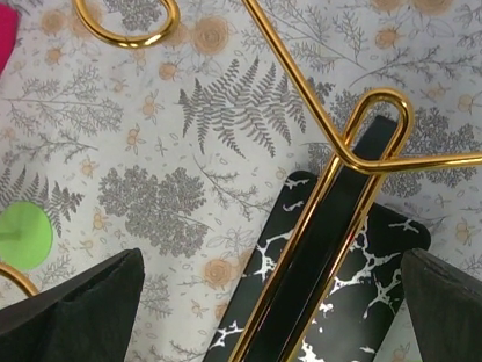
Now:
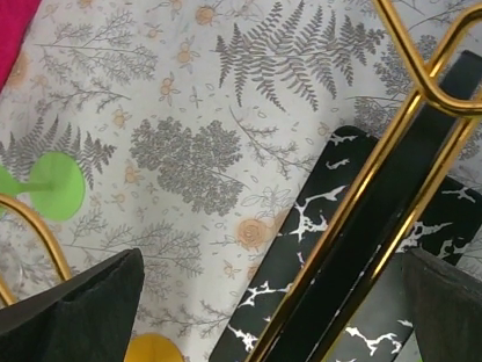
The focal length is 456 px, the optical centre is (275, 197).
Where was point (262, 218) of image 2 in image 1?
[227, 258]
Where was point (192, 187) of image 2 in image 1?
[159, 231]
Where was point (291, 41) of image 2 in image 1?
[248, 93]
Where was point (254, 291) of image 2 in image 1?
[223, 332]
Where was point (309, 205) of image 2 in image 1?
[270, 246]
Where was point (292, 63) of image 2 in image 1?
[250, 113]
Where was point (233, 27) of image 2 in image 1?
[194, 81]
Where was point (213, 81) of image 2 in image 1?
[177, 131]
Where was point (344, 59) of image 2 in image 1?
[297, 109]
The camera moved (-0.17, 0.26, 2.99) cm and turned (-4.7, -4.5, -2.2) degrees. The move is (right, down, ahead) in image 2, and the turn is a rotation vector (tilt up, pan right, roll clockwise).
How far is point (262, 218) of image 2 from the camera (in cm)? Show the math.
In image 1: (227, 258)
Lens distortion: small
With the camera's turn undone = (227, 258) rotated by (4.7, 4.5, 2.2) degrees = (262, 219)
Shift in y = 219 - 218 = 1 px, too small to triangulate
Estimated depth: about 42.6 cm
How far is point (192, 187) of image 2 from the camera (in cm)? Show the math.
In image 1: (159, 231)
Lens distortion: small
With the camera's turn undone = (159, 231) rotated by (4.7, 4.5, 2.2) degrees = (196, 190)
Shift in x = 196 - 192 = 4 px, too small to triangulate
Estimated depth: about 44.5 cm
